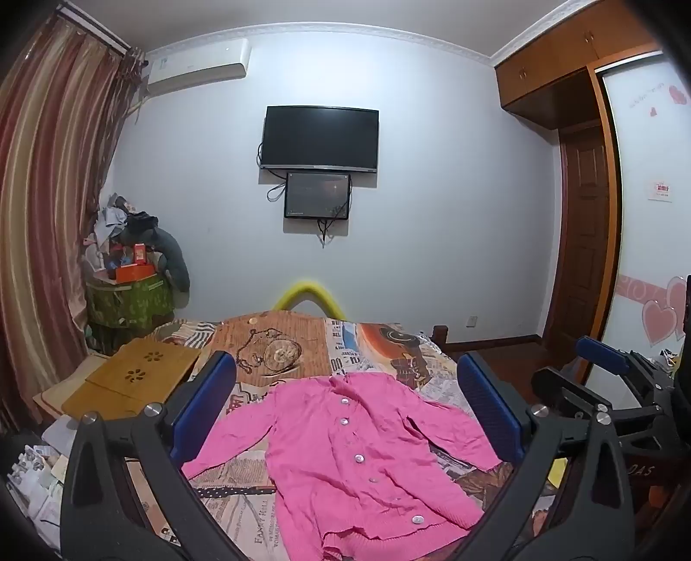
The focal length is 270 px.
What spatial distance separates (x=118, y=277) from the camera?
114.4cm

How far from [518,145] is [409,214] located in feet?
4.05

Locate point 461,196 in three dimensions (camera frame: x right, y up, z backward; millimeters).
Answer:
(826, 591, -1727)

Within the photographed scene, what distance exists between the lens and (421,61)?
4.851ft

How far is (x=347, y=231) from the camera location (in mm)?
1701

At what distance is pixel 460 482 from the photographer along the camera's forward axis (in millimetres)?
316

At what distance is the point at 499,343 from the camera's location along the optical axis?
2.02m

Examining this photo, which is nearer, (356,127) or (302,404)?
(302,404)

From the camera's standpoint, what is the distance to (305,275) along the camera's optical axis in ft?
5.68

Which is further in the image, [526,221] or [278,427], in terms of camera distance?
[526,221]

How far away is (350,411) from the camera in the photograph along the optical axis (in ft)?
1.63

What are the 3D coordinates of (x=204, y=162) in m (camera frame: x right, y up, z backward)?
(-0.969, 0.792, -1.501)

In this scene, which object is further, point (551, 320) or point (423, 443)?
point (551, 320)

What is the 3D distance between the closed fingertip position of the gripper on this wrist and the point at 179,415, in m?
0.09

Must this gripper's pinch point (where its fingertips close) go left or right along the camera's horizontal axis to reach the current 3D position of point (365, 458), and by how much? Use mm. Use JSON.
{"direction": "right", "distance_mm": 32}

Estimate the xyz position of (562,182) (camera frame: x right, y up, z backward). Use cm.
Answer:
(195.8, 87.1, -169.1)

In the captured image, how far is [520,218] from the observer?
1.81 meters

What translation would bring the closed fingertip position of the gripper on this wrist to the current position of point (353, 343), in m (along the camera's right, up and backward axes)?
(0.025, -0.197, -0.794)

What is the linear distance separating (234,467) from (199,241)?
1610mm

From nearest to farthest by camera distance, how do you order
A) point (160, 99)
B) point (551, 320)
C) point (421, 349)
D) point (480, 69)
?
1. point (421, 349)
2. point (160, 99)
3. point (480, 69)
4. point (551, 320)

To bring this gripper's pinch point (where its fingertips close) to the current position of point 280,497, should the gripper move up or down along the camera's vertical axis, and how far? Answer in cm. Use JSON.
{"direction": "down", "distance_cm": 27.0}

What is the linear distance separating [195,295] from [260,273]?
530mm

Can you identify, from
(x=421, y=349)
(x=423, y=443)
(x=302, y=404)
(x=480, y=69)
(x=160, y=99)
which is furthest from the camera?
(x=480, y=69)

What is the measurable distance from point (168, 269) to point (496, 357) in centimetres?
253.2

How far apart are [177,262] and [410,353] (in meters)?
1.54

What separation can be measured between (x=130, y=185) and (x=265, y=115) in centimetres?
118.0

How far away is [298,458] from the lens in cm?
36.9
